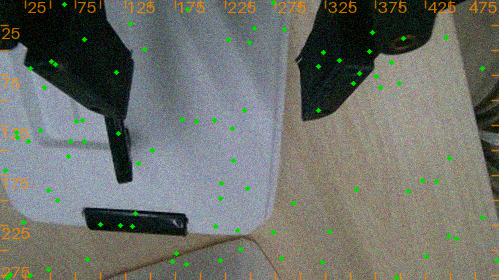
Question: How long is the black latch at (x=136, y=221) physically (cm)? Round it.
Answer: About 7 centimetres

